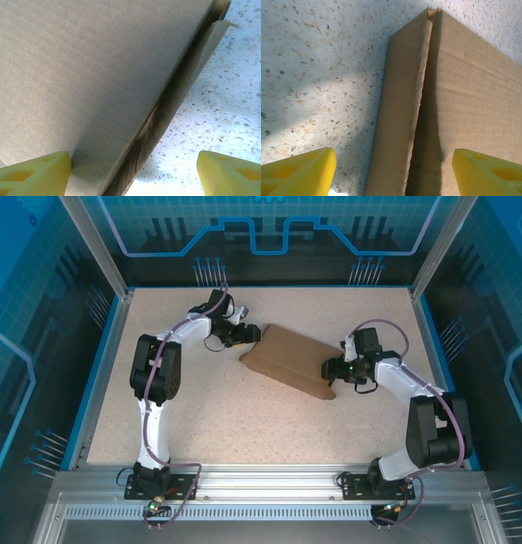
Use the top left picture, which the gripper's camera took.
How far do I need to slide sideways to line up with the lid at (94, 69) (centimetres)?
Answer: left 2.3 centimetres
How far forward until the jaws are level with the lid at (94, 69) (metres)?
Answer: approximately 0.022 metres
